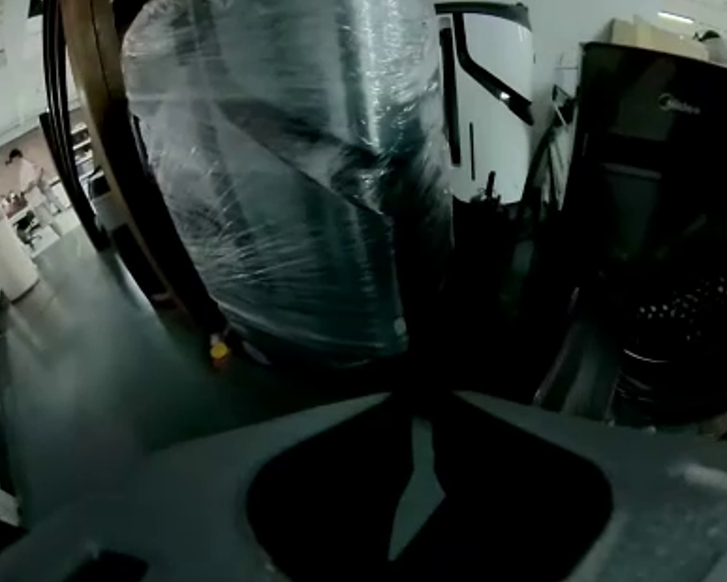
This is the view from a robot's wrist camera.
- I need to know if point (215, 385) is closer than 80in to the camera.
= yep
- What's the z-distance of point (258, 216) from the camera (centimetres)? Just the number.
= 52.5
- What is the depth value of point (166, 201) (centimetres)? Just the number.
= 64.7
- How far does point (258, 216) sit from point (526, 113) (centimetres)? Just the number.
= 109.2
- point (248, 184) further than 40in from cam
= nope
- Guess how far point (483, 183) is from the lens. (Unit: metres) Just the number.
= 1.082
